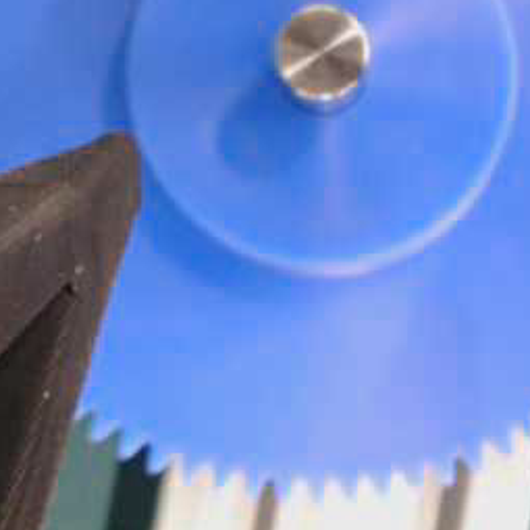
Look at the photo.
At what distance from the camera does the shaft @ 323,55 appear in millimeters?
Answer:
144 mm
I'm about to grab the shaft @ 323,55. How wide is it in millimeters?
Answer:
10 mm
